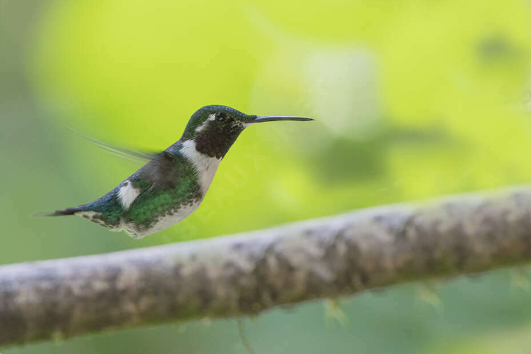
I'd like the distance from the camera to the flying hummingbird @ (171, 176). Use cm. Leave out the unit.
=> 22
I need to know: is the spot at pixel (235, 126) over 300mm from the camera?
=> nope
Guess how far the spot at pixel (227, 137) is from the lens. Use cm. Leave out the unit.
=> 22
